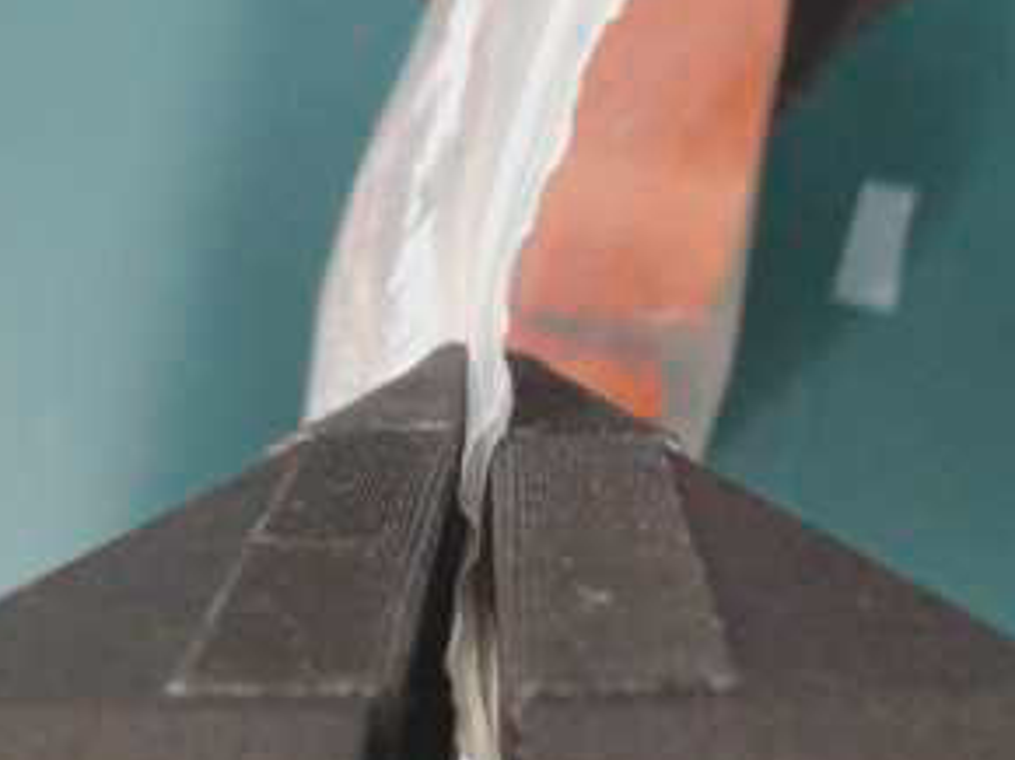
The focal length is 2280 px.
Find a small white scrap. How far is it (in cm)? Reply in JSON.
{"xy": [866, 285], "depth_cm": 33.8}
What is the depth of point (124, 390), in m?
0.341
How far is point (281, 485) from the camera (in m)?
0.121
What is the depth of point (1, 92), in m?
0.335
